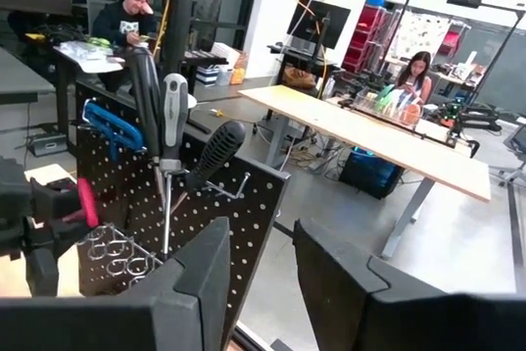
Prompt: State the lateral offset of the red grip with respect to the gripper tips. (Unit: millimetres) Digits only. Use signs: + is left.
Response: 197

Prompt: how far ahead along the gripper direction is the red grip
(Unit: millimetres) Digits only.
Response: 267

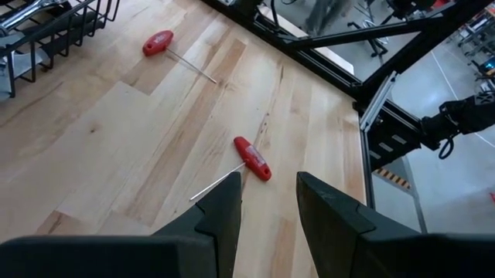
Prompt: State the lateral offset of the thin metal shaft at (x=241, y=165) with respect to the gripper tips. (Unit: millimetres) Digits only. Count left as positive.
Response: 22

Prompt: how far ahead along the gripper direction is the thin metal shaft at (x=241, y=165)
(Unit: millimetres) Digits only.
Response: 233

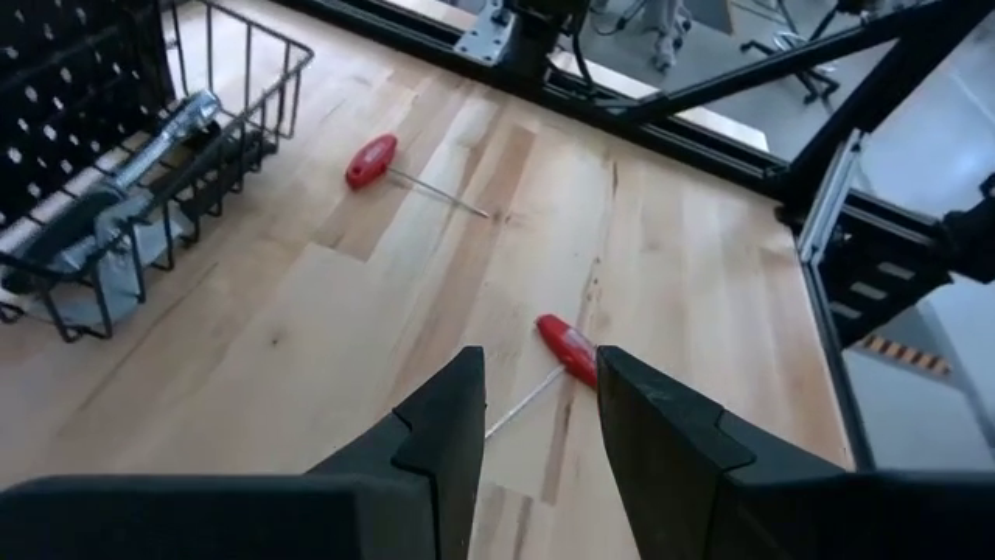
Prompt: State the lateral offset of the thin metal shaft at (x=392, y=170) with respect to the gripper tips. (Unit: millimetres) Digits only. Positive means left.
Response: 110

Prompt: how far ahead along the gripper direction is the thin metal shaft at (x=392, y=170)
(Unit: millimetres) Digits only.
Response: 371

